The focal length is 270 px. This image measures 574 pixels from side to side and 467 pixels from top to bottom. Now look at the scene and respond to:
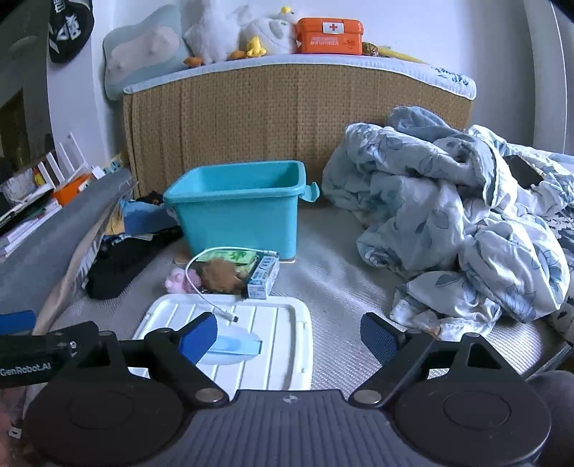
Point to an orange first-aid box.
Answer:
[328,36]

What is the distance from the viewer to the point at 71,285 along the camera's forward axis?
16.04 inches

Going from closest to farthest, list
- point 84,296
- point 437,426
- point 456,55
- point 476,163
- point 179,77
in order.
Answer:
1. point 437,426
2. point 476,163
3. point 84,296
4. point 179,77
5. point 456,55

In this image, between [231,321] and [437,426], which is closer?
[437,426]

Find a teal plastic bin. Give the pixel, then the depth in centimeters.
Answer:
(240, 212), 45.0 centimeters

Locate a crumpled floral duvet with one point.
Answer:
[448, 229]

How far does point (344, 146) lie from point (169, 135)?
0.493 metres

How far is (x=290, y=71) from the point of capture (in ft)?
1.988

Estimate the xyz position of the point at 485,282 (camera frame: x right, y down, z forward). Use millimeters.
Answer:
(268, 37, 288)

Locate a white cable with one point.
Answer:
(225, 313)

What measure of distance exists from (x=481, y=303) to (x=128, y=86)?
3.219 ft

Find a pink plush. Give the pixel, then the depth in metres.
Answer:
[179, 282], 0.409 metres

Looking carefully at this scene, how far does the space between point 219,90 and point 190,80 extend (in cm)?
9.3

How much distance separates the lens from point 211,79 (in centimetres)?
60.3

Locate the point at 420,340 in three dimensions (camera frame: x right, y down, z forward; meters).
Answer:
(0.046, 0.030, 0.082)

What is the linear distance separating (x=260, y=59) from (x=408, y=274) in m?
0.656

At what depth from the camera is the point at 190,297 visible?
1.342ft

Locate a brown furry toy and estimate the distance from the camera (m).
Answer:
(221, 274), 0.427 m

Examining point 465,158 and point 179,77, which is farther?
point 179,77

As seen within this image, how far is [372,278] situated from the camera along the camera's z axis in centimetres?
45.2

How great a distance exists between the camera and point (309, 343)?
33.2 centimetres

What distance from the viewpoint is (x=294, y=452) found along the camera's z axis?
0.039 metres

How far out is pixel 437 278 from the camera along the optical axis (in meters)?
0.356
